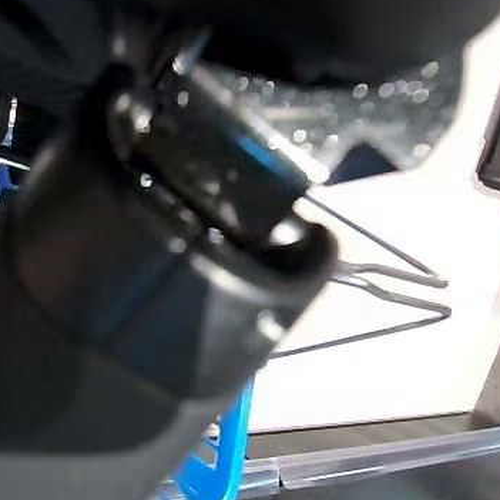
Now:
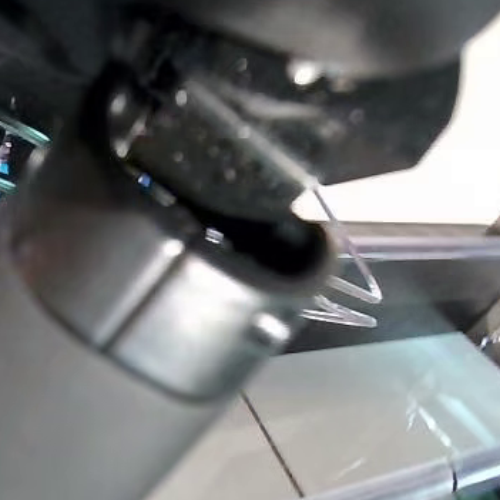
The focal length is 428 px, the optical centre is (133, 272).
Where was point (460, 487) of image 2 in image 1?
out of view
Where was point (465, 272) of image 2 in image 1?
[468, 472]
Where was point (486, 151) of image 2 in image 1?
[445, 343]
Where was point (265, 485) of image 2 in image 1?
out of view
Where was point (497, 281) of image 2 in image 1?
out of view
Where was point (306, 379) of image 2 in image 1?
out of view
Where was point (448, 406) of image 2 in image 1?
out of view
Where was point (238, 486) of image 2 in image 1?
out of view
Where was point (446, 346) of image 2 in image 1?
out of view
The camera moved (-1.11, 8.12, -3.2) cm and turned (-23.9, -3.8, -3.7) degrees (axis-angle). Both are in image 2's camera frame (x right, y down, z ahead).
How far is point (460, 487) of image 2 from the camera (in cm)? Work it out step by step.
Match in image 1: out of view, so can't triangulate
Depth by eye ≈ 53.5 cm
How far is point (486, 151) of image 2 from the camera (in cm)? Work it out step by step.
Match in image 1: (445, 343)
Lens distortion: small
Without the rotation = (445, 343) rotated by (23.9, 3.8, 3.7) degrees = (494, 183)
Disparity in y = 183 - 151 = 32 px
Pixels from centre = 183 - 272 = -89 px
Depth = (focal length × move down - pixels from centre × move ahead) / disparity = (428 × 8.12 - (-89) × (-3.2)) / 32 = (3475.36 - 284.8) / 32 = 3190.56 / 32 = 99.7 cm
